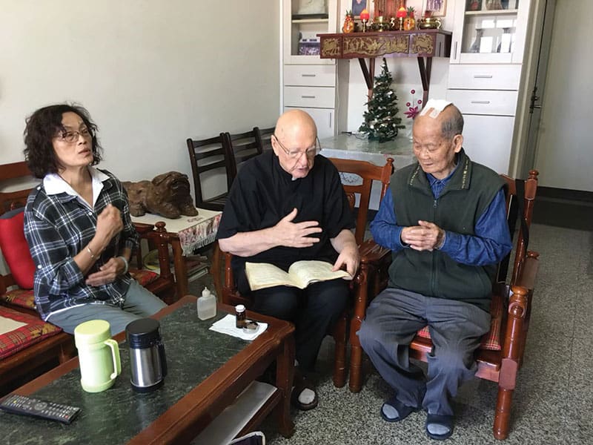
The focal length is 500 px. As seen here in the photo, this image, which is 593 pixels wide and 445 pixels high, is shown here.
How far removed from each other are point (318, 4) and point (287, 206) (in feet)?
9.16

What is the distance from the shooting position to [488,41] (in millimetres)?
3594

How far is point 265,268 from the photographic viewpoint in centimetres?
177

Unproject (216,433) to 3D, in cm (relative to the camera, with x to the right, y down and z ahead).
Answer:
(-23, 61, 143)

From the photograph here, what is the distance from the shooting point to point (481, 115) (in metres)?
3.68

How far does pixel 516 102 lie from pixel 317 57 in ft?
5.19

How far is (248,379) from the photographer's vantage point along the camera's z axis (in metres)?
1.37

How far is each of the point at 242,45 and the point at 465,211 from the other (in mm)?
2610

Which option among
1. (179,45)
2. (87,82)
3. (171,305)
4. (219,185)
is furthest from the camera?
(219,185)

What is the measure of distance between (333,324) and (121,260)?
0.82 m

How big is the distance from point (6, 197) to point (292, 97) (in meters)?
2.63

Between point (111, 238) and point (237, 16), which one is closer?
point (111, 238)

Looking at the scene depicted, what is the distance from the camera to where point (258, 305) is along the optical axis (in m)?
1.78

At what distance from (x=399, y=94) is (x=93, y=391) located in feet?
11.9

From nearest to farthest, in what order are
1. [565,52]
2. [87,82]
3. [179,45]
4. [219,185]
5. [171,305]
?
1. [171,305]
2. [87,82]
3. [179,45]
4. [219,185]
5. [565,52]

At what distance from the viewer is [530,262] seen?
1.85 m

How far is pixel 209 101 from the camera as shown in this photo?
3.48m

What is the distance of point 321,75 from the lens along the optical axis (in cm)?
413

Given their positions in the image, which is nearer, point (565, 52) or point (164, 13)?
point (164, 13)

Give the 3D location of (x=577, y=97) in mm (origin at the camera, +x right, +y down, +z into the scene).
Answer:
(2678, -1189, 4715)

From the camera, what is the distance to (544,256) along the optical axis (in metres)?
3.37

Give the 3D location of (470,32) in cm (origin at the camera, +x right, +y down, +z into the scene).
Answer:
(128, -140, 364)

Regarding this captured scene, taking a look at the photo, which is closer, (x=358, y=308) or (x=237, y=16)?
(x=358, y=308)
